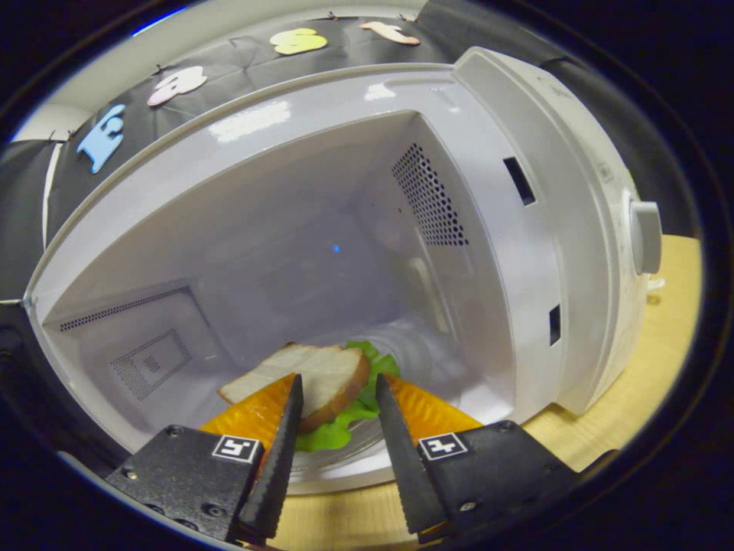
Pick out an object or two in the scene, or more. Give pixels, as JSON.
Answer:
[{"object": "sandwich", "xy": [315, 379]}]

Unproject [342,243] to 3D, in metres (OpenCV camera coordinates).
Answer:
(-0.030, -0.046, 0.312)

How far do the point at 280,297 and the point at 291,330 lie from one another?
0.190ft

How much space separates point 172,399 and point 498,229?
0.30 meters

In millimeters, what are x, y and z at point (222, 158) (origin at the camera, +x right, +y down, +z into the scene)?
(-50, -49, 67)

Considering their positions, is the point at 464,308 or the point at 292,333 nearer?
the point at 464,308

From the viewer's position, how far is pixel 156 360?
16.6 cm

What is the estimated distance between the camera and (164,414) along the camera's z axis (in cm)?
12.9

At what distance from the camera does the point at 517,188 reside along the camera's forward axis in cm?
8.6

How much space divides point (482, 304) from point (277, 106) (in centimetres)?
13.6

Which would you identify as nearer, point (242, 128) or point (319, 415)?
point (242, 128)

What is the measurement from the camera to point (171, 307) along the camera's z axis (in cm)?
22.9

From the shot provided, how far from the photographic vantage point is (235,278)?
29.5 centimetres

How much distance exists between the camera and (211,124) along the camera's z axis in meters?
0.06

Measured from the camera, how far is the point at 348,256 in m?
0.32

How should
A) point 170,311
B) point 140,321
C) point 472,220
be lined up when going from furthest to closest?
point 170,311, point 140,321, point 472,220

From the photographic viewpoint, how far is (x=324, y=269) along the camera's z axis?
315mm

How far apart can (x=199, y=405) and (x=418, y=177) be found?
0.993 feet
